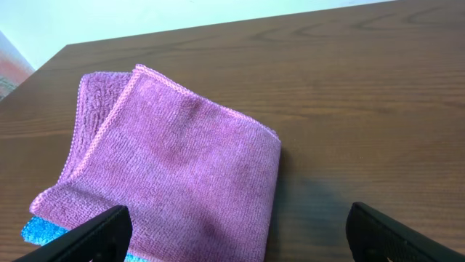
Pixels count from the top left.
In which horizontal direction in the image must the blue cloth at x=41, y=232 be moved to line up with the gripper? Right.
Need to move the gripper away from the magenta cloth at x=173, y=157 — which way sideways should it go? Right.
For the gripper to reach the blue cloth at x=41, y=232, is the correct image-space direction down or up? Down.
